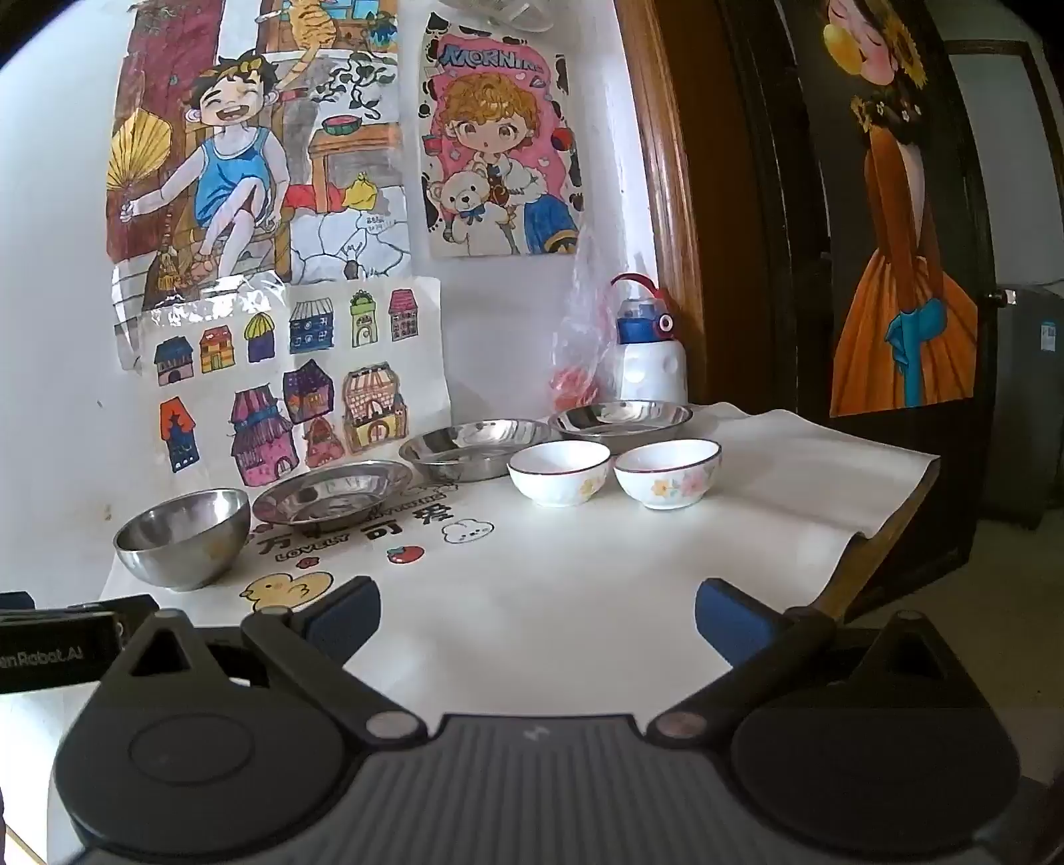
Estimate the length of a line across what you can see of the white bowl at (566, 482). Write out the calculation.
Real size ≈ 7.9 cm
Opposite edges: (509, 473), (607, 473)
Size in the image = 607 − 509 = 98 px
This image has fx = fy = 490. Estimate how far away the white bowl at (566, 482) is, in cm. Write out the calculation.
Depth = focal length × real size ÷ size in the image = 490 × 7.9 ÷ 98 = 39.5 cm
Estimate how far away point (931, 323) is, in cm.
83.4
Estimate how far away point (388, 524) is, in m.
0.407
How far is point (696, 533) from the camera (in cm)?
33.4
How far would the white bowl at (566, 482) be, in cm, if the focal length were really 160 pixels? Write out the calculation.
Depth = focal length × real size ÷ size in the image = 160 × 7.9 ÷ 98 = 12.9 cm
